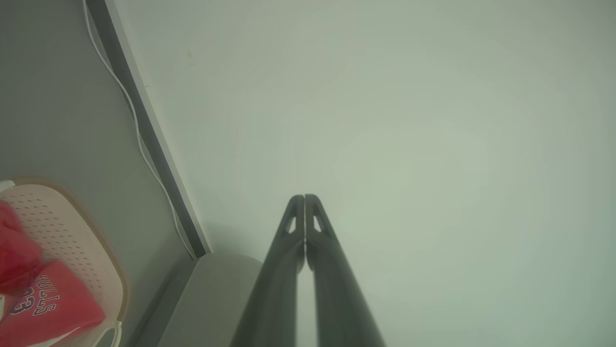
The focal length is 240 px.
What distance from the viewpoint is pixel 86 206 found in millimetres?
496

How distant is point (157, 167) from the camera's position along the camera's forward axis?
0.726 m

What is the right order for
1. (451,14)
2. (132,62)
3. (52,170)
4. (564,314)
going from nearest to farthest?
(52,170) → (451,14) → (132,62) → (564,314)

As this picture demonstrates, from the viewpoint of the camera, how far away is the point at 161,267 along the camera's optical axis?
28.91 inches

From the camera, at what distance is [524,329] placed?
1050 mm

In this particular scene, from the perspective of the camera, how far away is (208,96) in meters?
0.616

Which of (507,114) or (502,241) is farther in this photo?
(502,241)

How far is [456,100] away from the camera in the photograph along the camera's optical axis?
0.594 meters

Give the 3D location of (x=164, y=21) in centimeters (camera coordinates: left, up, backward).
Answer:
(33.9, 37.7, -52.9)

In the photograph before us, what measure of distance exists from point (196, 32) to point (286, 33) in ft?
0.697

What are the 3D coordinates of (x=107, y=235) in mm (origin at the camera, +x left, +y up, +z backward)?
(487, -126, -545)

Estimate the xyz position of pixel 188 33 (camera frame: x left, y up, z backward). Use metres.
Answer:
(0.284, 0.352, -0.540)

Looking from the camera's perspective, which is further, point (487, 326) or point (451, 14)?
point (487, 326)

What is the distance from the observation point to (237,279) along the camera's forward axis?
685mm

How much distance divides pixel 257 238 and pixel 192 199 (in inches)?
10.63

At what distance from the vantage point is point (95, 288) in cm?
40.6

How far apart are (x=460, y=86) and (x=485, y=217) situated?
17.91 inches

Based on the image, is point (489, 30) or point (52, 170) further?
point (489, 30)

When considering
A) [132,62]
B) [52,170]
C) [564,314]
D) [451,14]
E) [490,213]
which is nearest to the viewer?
[52,170]

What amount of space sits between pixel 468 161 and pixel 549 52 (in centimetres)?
31.5

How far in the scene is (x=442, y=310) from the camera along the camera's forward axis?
1028 mm

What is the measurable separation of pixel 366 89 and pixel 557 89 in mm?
493

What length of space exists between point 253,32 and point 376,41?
11.09 inches
